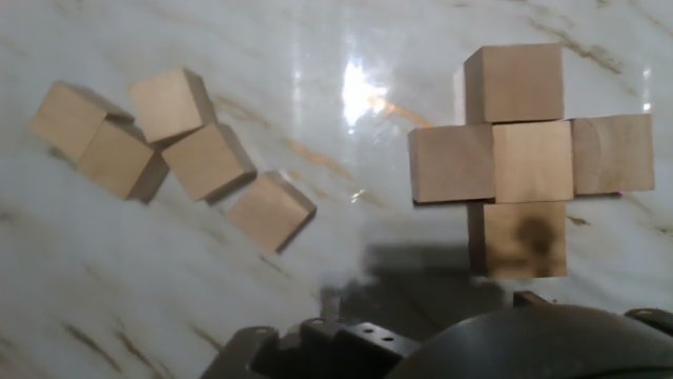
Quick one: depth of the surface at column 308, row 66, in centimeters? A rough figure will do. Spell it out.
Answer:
Forty-two centimetres.
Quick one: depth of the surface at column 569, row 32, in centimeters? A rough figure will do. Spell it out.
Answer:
Forty-one centimetres.
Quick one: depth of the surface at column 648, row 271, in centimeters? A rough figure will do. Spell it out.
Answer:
Forty-two centimetres.
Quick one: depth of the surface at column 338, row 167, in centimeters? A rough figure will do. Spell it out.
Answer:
Forty-three centimetres.
